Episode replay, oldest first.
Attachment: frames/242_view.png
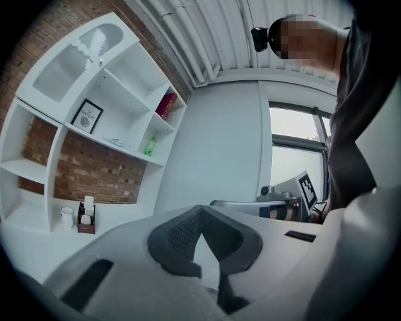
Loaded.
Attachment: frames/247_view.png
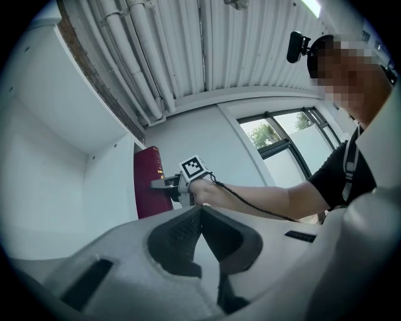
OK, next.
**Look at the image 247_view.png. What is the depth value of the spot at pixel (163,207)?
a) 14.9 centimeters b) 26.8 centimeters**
b

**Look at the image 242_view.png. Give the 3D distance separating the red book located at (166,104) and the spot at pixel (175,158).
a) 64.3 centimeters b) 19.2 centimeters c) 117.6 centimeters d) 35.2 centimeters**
a

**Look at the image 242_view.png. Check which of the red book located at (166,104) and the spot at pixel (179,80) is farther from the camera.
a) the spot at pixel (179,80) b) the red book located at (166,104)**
a

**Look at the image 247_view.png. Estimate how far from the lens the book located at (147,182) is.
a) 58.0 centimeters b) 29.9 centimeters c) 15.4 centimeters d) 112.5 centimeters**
b

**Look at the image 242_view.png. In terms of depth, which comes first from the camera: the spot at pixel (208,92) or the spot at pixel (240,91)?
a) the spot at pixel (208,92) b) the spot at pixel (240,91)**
b

